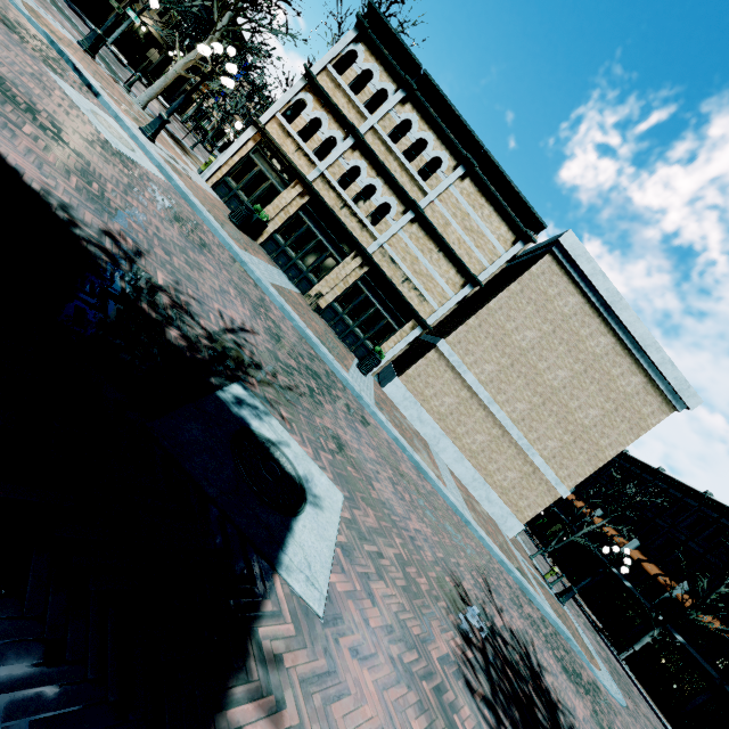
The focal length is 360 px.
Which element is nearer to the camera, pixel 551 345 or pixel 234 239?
pixel 234 239

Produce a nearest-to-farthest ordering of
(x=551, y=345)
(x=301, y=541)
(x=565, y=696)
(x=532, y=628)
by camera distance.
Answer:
1. (x=301, y=541)
2. (x=565, y=696)
3. (x=532, y=628)
4. (x=551, y=345)

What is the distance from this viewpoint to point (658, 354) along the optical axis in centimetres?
1585

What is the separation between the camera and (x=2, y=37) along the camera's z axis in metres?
6.64

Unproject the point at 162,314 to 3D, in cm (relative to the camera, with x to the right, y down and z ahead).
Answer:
(-235, -58, 423)

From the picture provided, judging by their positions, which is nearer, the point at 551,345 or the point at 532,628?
the point at 532,628

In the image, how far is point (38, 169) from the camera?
4.21m

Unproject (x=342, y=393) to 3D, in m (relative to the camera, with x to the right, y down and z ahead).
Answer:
(-0.57, 0.75, 9.41)

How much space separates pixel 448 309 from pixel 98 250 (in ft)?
44.7

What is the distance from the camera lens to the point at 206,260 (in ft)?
24.7

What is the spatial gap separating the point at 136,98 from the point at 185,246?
12.8 m

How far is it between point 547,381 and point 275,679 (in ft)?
54.8

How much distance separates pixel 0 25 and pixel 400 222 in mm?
12054

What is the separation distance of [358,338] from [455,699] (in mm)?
13644

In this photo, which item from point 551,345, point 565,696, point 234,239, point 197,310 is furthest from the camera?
point 551,345

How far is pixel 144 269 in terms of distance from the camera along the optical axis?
4.69 m

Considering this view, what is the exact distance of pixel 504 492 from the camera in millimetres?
17047

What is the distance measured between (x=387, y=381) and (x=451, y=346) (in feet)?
10.9

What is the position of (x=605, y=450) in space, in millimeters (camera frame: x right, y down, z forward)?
(11029, 3937, 16688)

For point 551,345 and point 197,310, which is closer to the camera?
point 197,310

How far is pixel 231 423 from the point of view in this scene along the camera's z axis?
381 cm

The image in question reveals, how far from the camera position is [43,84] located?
6672mm

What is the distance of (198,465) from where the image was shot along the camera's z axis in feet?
9.62
